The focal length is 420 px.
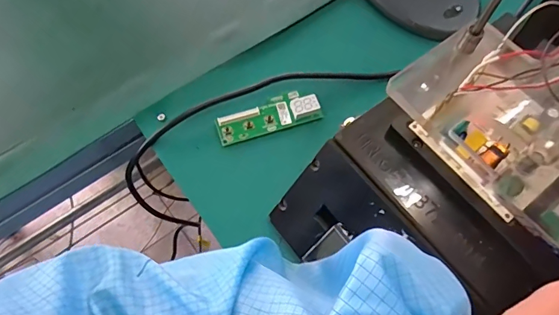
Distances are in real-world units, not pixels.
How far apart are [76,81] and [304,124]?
0.244 m

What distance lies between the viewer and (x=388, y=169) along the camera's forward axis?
292 mm

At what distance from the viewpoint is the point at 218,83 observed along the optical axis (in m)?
0.413

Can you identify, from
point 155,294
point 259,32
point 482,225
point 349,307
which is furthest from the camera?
point 259,32

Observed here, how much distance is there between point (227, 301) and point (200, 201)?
171mm

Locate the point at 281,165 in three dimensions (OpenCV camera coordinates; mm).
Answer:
(1, 8, 398)

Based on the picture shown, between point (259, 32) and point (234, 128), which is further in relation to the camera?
point (259, 32)

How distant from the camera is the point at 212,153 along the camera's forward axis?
1.279 ft

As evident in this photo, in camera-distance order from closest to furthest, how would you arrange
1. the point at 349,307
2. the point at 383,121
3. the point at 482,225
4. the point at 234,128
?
1. the point at 349,307
2. the point at 482,225
3. the point at 383,121
4. the point at 234,128

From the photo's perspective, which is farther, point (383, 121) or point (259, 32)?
point (259, 32)

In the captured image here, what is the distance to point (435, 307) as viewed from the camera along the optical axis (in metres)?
0.182

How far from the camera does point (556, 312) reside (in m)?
0.183

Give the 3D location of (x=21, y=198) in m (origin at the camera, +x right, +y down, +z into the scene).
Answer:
(-0.234, 0.037, 0.377)

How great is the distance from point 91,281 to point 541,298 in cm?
23.7

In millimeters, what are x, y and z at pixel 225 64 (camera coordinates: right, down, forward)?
(-54, -94, 420)

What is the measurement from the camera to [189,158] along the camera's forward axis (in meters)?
0.385

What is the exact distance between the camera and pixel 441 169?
28.6 cm

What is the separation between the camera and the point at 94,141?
386 millimetres

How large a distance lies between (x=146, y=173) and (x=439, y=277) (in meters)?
0.590

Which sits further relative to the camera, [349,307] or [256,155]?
[256,155]

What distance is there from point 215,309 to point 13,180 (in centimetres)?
25.1

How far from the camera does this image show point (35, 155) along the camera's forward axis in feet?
1.276

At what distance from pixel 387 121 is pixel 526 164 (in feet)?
0.308
